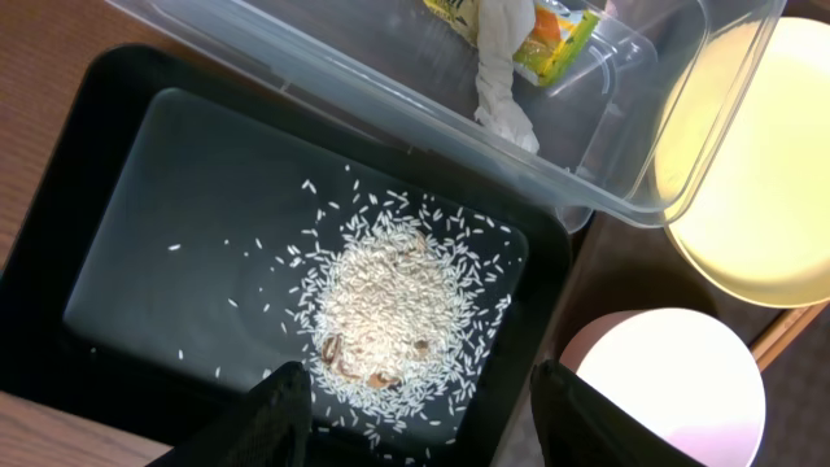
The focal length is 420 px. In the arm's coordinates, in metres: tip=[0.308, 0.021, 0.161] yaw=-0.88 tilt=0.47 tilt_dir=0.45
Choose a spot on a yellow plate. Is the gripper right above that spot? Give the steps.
Yellow plate: at (750, 232)
Where the gripper would land: (383, 290)
Error right in the image ≈ 0.250 m
Error up in the image ≈ 0.039 m
Image right, in the arm's axes = (cos(yaw), sin(yaw)) = (cos(-0.88), sin(-0.88)) = (0.637, -0.771)
Image up, in the arm's axes = (-sin(yaw), cos(yaw)) = (0.771, 0.637)
Move = error right × image right + error up × image up = 0.250 × (0.637, -0.771) + 0.039 × (0.771, 0.637) = (0.189, -0.168) m
Target = tip + move = (0.308, 0.021) + (0.189, -0.168) = (0.497, -0.147) m
Distance to move = √(0.189² + (-0.168)²) = 0.253 m
Lined up (within 0.02 m)? 0.253 ≥ 0.02, so no
